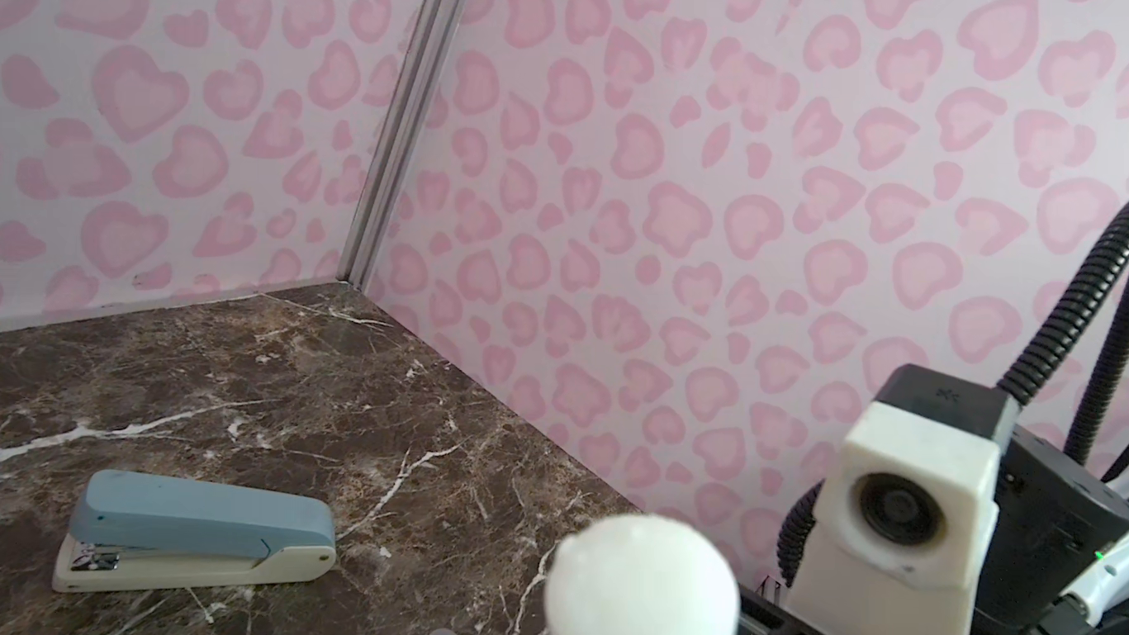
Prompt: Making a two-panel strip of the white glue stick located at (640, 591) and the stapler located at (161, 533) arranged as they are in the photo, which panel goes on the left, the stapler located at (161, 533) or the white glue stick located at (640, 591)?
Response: The stapler.

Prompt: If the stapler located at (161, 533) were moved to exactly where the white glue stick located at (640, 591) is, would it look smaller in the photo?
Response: No.

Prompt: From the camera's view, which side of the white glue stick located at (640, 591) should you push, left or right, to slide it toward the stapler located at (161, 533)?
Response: Right.

